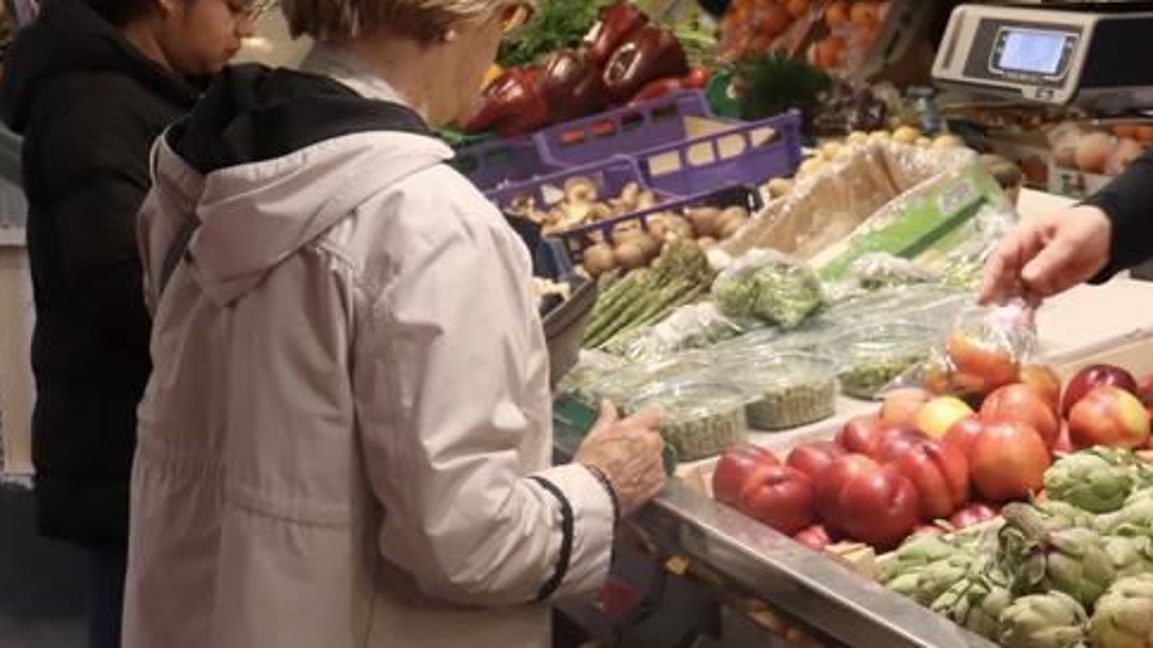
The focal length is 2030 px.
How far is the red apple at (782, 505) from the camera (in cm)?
244.1
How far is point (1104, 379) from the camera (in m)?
2.662
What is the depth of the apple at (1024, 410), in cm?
256.6
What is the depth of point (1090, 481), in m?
2.305
